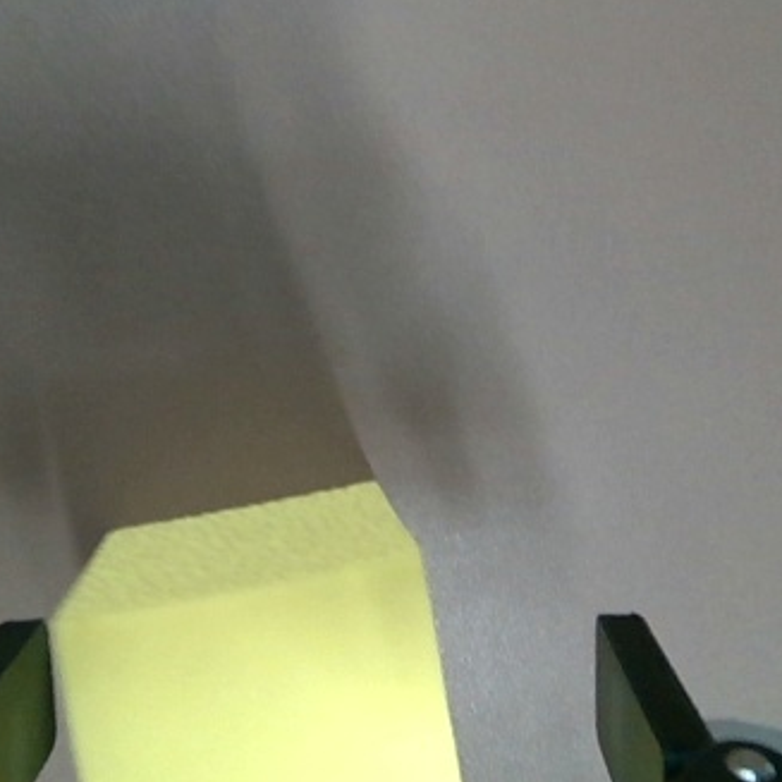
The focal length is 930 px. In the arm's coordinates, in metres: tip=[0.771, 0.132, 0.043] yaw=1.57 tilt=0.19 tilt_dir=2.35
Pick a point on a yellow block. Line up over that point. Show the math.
Yellow block: at (252, 685)
Going straight down, the gripper lands at: (327, 632)
Offset right in the image ≈ -0.013 m
Offset up in the image ≈ -0.005 m
Image right, in the arm's axes = (cos(yaw), sin(yaw)) = (cos(1.57), sin(1.57)) = (0.001, 1.000)
Image up, in the arm's axes = (-sin(yaw), cos(yaw)) = (-1.000, 0.001)
Move = offset right × image right + offset up × image up = -0.013 × (0.001, 1.000) + (-0.005) × (-1.000, 0.001) = (0.005, -0.013) m
Goal = tip + move = (0.771, 0.132) + (0.005, -0.013) = (0.776, 0.119) m
Length of the move = √(0.005² + (-0.013)²) = 0.014 m
Lined up to begin with (within 0.02 m)? 0.014 < 0.02, so yes
